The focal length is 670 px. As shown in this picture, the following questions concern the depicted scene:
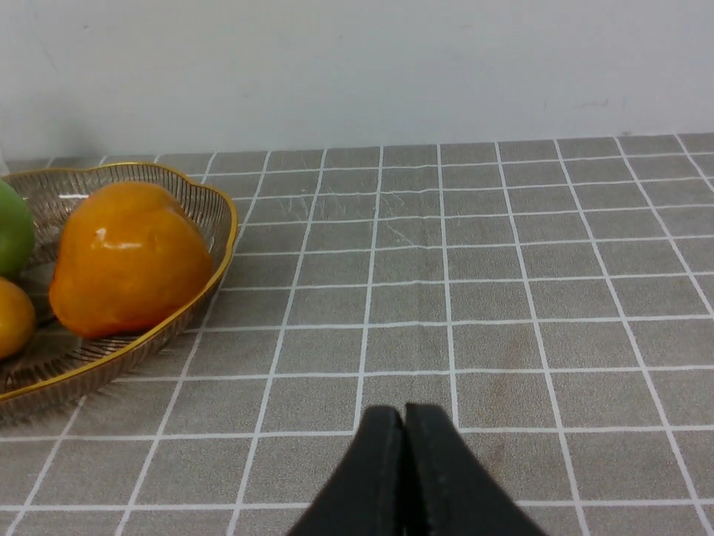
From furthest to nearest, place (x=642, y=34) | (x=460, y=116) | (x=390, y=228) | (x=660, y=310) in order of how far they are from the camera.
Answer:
(x=460, y=116) → (x=642, y=34) → (x=390, y=228) → (x=660, y=310)

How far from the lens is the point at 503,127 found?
1.867ft

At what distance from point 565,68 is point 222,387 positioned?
36.9 centimetres

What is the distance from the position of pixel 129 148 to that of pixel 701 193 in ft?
1.54

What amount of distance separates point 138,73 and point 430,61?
0.780ft

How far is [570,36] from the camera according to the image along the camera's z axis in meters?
0.52

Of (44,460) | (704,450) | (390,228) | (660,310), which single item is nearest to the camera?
(704,450)

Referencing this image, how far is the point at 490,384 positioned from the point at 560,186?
0.22 m

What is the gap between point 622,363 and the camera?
342 millimetres

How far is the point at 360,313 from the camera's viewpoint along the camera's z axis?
395 millimetres

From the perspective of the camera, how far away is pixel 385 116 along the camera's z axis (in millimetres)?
571

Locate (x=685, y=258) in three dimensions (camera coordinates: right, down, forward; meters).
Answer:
(0.204, -0.006, 0.414)

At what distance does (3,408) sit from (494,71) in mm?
415

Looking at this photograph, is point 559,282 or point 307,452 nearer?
point 307,452

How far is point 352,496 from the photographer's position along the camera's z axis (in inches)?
3.32

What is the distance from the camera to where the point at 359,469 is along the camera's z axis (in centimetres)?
9.1

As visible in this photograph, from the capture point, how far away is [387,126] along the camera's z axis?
0.58 metres

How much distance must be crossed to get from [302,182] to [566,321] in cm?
25.1

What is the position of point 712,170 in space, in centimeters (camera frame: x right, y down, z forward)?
(26.9, -7.3, 50.5)

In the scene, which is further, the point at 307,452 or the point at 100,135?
the point at 100,135

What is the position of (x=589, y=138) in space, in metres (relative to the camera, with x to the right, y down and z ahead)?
(0.195, -0.109, 0.564)

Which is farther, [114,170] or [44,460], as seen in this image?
[114,170]

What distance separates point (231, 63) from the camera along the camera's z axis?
55.2 cm
